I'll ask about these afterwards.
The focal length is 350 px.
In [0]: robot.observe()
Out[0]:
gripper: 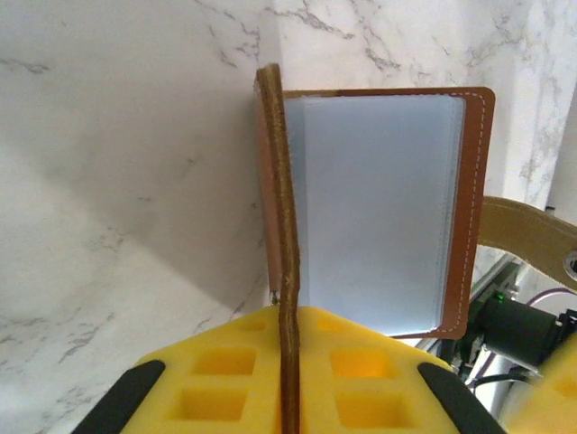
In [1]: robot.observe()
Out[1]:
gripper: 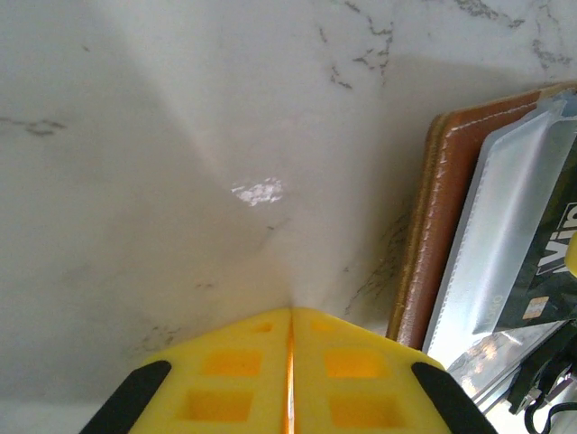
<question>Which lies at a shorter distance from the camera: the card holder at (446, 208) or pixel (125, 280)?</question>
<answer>Pixel (125, 280).</answer>
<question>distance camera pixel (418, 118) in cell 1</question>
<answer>Approximately 8.7cm.</answer>
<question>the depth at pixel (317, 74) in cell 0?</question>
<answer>Approximately 13.6cm.</answer>
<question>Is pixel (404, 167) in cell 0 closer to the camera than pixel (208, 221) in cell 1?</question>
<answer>Nope.</answer>
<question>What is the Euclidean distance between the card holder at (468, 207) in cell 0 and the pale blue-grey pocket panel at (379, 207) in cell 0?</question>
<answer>Approximately 3.5cm.</answer>
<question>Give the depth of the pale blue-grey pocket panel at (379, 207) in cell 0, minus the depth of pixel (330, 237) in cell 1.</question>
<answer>4.6cm.</answer>
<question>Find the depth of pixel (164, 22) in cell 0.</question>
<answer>Approximately 9.3cm.</answer>
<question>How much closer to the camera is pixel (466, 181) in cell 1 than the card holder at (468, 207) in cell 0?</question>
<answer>4.4cm.</answer>
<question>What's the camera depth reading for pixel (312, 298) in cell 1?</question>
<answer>Approximately 9.2cm.</answer>
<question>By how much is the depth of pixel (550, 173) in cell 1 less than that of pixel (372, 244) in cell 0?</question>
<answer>2.7cm.</answer>
